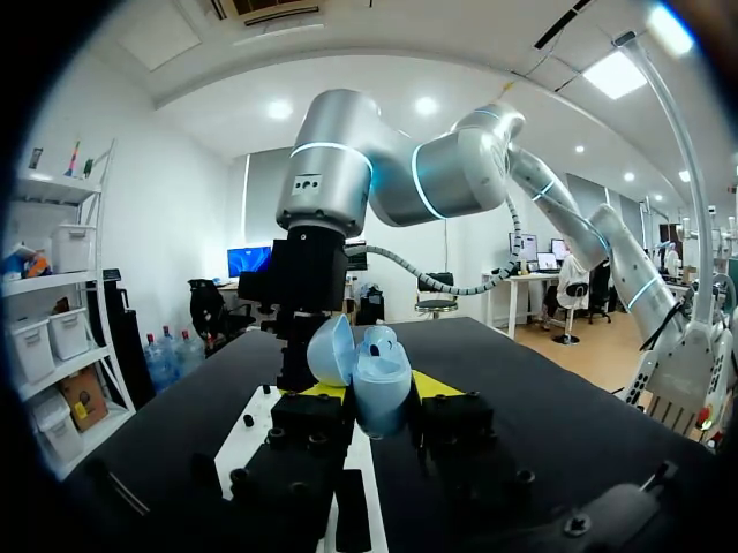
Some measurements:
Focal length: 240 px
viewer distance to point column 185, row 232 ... 1.91 meters
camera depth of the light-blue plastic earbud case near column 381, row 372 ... 0.10 meters
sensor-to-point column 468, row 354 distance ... 0.44 meters
